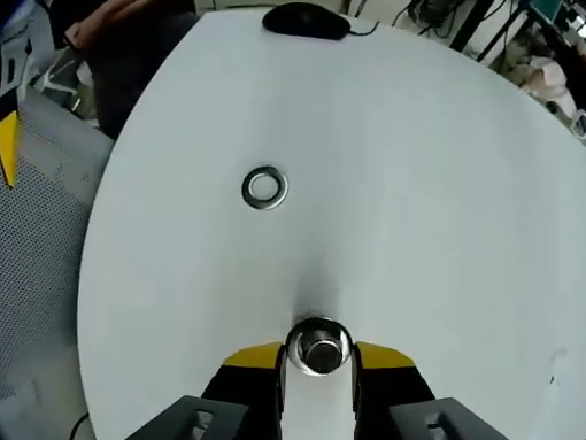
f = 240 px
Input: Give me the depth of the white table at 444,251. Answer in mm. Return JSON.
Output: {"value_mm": 181}
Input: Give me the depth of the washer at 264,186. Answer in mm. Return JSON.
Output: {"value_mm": 195}
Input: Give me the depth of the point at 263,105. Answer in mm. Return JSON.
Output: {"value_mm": 218}
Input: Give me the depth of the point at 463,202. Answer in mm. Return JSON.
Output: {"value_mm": 193}
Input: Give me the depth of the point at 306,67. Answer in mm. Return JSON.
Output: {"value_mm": 233}
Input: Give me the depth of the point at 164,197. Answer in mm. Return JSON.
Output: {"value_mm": 194}
